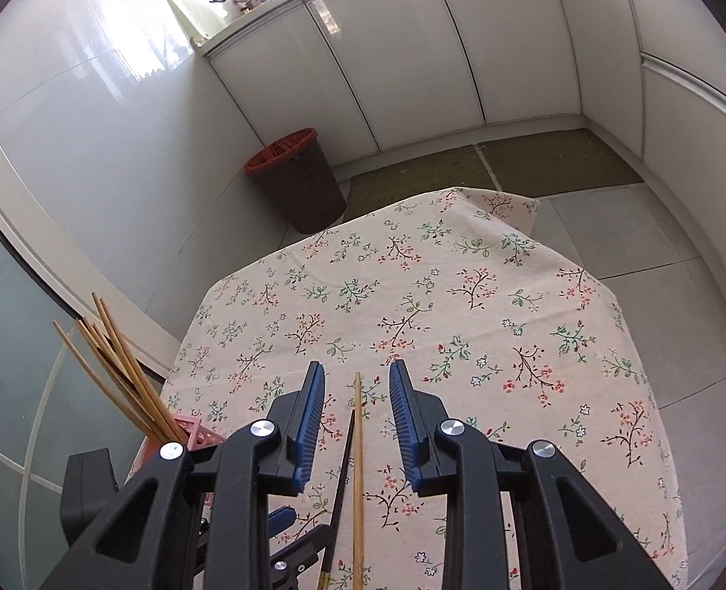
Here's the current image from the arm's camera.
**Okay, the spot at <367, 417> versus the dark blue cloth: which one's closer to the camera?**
no dark blue cloth visible

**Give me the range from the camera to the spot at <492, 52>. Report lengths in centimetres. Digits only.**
66.5

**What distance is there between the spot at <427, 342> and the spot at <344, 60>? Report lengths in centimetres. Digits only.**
93.0

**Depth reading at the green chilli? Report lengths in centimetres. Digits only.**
no green chilli in view

